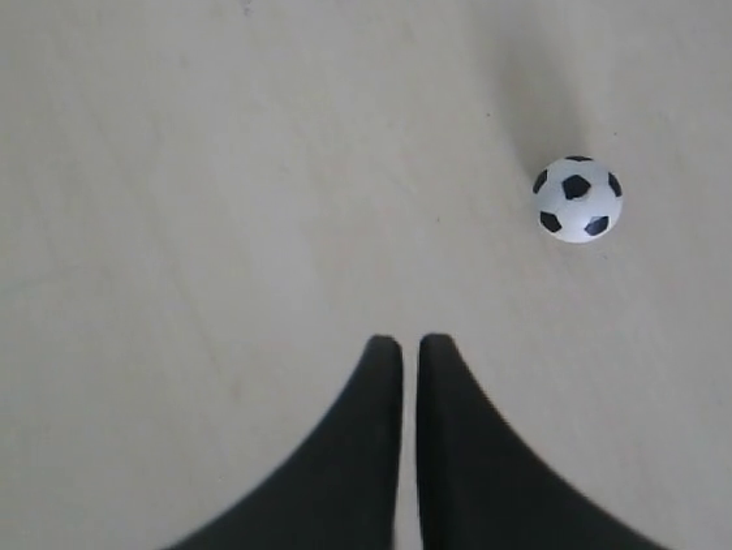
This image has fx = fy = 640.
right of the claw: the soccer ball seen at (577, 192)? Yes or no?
Yes.
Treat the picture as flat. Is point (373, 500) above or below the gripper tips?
Below.
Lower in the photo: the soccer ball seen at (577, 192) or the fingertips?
The fingertips.
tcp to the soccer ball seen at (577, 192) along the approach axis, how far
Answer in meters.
0.129
